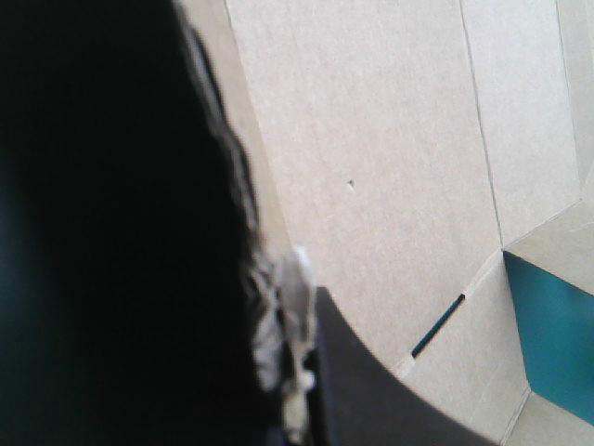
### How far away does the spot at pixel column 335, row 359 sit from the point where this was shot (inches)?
roughly 3.2 inches

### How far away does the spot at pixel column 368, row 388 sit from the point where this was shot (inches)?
roughly 2.8 inches

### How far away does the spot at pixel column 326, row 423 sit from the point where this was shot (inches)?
roughly 2.5 inches

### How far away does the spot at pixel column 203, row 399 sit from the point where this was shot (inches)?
roughly 2.8 inches

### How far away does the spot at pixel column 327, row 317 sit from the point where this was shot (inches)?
roughly 3.8 inches

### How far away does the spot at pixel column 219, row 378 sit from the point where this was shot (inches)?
roughly 3.0 inches

